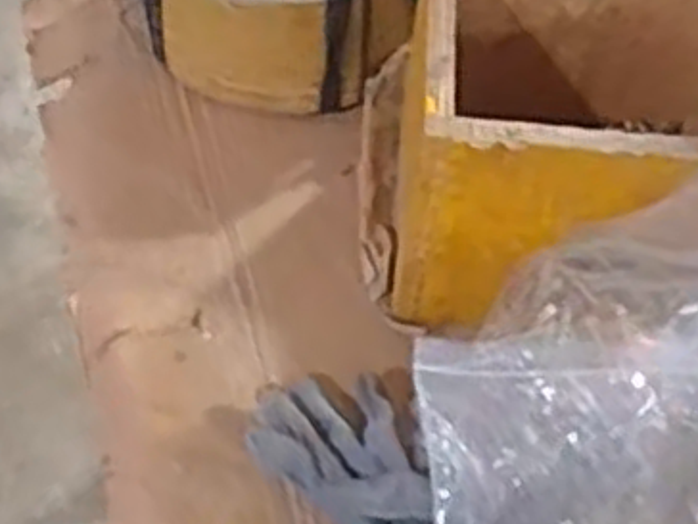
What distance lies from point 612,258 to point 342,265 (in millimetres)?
181

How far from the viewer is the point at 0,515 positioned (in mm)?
1575

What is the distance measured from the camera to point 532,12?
772 mm

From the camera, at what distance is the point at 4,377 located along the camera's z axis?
170.7 centimetres

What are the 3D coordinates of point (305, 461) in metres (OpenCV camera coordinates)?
(-0.025, 0.115, 0.670)

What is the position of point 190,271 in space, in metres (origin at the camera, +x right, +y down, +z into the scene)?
(-0.106, 0.006, 0.776)

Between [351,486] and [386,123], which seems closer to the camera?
[351,486]

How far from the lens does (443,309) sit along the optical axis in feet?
2.349

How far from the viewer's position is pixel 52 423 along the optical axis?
1.696 metres

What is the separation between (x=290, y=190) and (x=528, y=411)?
0.977 ft

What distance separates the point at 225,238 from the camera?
78.3cm

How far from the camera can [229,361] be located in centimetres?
73.7

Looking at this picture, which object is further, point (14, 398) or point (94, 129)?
point (14, 398)

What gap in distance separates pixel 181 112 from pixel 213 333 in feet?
0.663

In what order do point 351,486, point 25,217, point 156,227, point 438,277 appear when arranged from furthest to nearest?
point 25,217 > point 156,227 > point 438,277 > point 351,486

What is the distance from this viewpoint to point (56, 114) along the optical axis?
85.6 cm

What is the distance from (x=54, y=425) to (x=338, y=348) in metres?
1.064

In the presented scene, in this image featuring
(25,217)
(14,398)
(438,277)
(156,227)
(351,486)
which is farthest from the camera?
(25,217)

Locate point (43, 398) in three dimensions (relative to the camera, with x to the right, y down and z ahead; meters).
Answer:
(-0.451, 0.201, 1.684)

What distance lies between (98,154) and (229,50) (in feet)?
0.395

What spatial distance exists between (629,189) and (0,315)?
131.4 cm

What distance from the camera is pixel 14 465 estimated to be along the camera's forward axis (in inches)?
66.32
